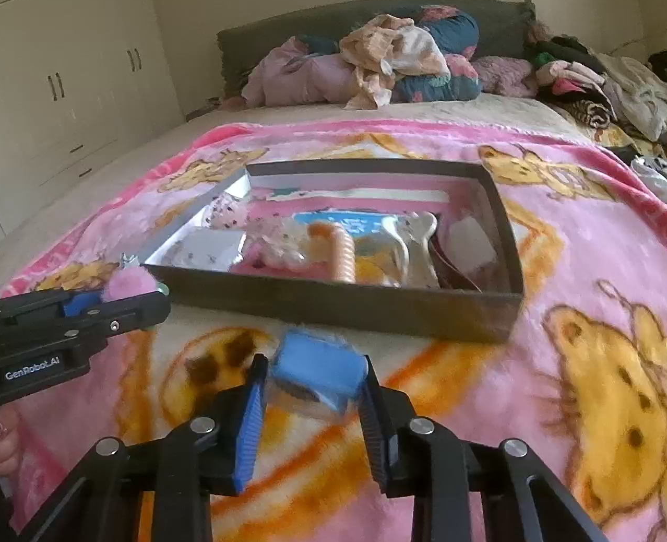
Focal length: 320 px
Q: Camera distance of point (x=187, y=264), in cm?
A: 23.8 cm
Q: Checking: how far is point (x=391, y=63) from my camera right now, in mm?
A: 959 mm
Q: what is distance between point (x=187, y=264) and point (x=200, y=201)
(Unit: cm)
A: 11.8 cm
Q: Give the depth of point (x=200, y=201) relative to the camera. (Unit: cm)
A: 32.7 cm
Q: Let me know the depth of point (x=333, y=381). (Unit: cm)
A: 9.9 cm
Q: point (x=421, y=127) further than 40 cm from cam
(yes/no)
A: Yes
